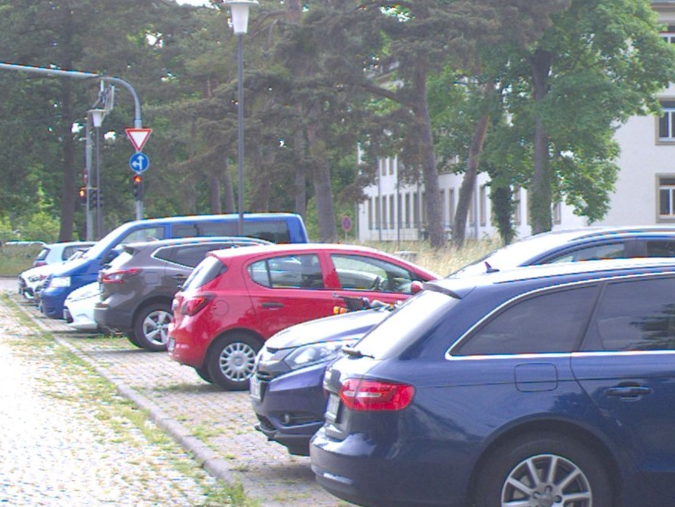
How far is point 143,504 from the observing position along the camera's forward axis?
53.3 feet

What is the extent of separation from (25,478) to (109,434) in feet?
12.4

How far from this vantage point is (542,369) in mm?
12720

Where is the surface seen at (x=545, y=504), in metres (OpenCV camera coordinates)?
(0.99, 1.19, 12.71)

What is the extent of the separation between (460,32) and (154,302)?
33.4 m

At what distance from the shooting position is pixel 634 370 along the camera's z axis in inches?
506

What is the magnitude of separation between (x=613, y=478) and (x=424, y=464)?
2.96 feet

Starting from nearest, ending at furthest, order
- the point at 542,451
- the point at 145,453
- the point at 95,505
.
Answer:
the point at 542,451 → the point at 95,505 → the point at 145,453

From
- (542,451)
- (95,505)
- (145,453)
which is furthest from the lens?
(145,453)

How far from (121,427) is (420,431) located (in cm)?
1042

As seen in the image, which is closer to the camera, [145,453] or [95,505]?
[95,505]

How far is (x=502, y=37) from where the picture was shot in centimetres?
6960

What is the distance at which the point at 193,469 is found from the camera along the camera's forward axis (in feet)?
62.4

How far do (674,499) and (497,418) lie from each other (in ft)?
3.09

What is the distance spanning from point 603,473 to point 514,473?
44cm

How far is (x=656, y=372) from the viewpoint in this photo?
41.7 ft

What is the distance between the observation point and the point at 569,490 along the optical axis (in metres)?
12.6

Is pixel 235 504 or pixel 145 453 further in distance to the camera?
pixel 145 453

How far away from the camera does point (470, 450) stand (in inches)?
498

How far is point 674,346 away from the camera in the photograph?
12.9m

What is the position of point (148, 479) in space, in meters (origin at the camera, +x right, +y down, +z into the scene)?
(-1.27, 1.51, 18.05)

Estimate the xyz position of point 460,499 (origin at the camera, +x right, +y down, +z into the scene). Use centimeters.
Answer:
(58, 116, 1268)
